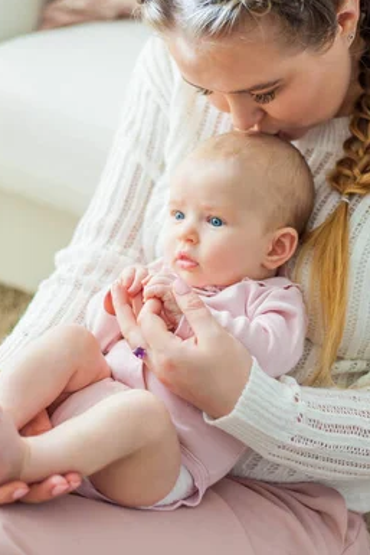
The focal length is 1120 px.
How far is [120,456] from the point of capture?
1148mm

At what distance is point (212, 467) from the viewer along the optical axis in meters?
1.24

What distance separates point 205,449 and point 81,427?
0.16m

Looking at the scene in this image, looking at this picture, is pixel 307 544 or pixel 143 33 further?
pixel 143 33

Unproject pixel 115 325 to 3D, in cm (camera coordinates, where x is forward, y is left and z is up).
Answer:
(132, 8, -6)

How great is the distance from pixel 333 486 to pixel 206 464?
182 mm

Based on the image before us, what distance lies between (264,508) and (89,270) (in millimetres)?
376

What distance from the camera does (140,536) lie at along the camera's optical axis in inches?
46.1

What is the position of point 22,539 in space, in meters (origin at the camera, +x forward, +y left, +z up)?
(1.11, 0.16, -0.26)

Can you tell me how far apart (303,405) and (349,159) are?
29 cm

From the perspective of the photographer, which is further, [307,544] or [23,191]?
[23,191]

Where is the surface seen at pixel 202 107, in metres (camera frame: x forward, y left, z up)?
(1.41, -0.02, 0.21)

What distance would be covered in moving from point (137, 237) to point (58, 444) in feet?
1.31

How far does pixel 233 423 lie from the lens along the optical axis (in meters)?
1.18

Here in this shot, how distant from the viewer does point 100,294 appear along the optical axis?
4.40ft

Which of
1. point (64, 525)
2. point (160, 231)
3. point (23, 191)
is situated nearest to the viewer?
point (64, 525)

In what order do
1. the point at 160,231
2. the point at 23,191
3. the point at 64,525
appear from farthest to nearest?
the point at 23,191, the point at 160,231, the point at 64,525

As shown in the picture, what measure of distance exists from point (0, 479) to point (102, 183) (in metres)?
0.50

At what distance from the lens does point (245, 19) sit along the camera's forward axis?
110 cm

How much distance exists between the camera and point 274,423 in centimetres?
119

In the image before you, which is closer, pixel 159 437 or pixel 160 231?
pixel 159 437

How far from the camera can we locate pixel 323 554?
1.28m

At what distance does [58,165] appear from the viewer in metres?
1.80
